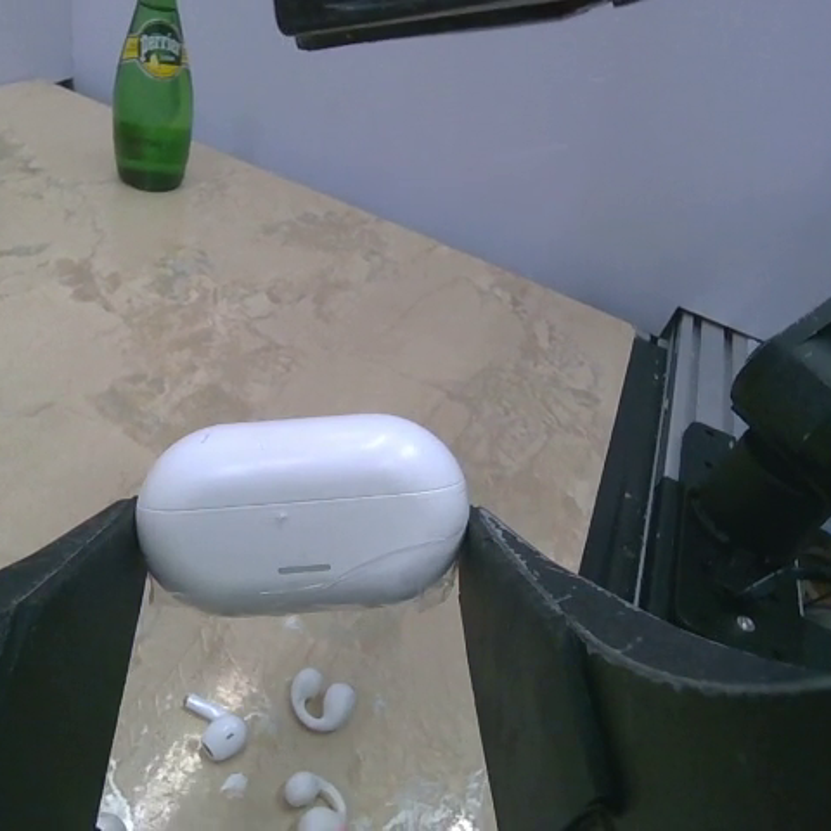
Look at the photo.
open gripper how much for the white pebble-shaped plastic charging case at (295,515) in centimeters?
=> The white pebble-shaped plastic charging case at (295,515) is roughly 3.7 cm across.
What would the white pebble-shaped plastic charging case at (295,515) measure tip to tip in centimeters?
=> Based on the photo, the length of the white pebble-shaped plastic charging case at (295,515) is estimated at 6.4 cm.
